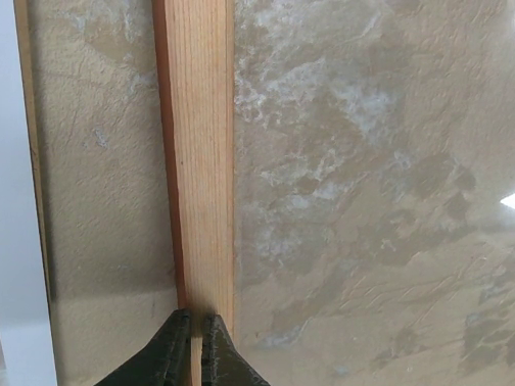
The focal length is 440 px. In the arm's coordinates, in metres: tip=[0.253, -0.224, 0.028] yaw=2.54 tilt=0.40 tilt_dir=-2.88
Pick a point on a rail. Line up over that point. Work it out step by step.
Rail: at (200, 153)
Where the gripper would land: (188, 294)
Gap right in the image ≈ 0.003 m
Gap up in the image ≈ 0.058 m
Image right, in the arm's axes = (cos(yaw), sin(yaw)) = (cos(2.54), sin(2.54)) = (-0.824, 0.566)
Image up, in the arm's axes = (-sin(yaw), cos(yaw)) = (-0.566, -0.824)
Move = gap right × image right + gap up × image up = 0.003 × (-0.824, 0.566) + 0.058 × (-0.566, -0.824) = (-0.035, -0.046) m
New position = tip + move = (0.253, -0.224) + (-0.035, -0.046) = (0.218, -0.270) m
Distance to move = √((-0.035)² + (-0.046)²) = 0.058 m
Lined up to begin with (within 0.02 m)? 0.058 ≥ 0.02, so no
